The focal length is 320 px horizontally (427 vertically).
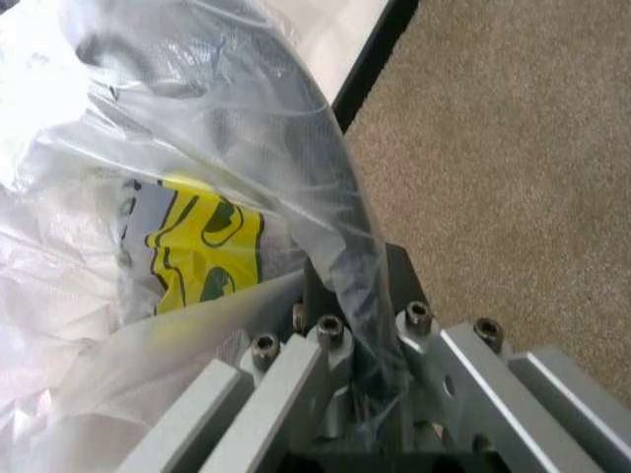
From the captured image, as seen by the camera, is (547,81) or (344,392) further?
(547,81)

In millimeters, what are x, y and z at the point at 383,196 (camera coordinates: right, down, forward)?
(110, -51, 501)

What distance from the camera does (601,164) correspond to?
0.319 meters

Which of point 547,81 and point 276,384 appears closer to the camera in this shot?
point 276,384

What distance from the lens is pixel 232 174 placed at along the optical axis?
12.5cm

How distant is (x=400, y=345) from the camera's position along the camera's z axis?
9.1 cm

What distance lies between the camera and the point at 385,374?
0.293ft

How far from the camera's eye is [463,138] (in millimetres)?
420

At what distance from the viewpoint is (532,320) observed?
346mm

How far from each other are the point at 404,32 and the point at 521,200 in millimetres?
262

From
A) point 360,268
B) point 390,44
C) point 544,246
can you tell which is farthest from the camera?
point 390,44

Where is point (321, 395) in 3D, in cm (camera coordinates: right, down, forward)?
(0.2, 3.0, 8.1)

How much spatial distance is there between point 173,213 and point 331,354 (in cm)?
9.4

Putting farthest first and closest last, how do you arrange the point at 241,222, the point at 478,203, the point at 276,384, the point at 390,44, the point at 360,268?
the point at 390,44, the point at 478,203, the point at 241,222, the point at 360,268, the point at 276,384

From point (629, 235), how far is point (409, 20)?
0.346m

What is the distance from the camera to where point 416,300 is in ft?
0.329

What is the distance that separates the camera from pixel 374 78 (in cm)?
51.9

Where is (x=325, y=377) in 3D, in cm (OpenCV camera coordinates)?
(0.3, 2.7, 8.2)

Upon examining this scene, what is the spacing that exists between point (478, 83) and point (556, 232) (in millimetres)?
169

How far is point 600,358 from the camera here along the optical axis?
30.4 centimetres

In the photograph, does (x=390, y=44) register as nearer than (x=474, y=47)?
No

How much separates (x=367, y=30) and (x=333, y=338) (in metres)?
0.466

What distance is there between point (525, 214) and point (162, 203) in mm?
380
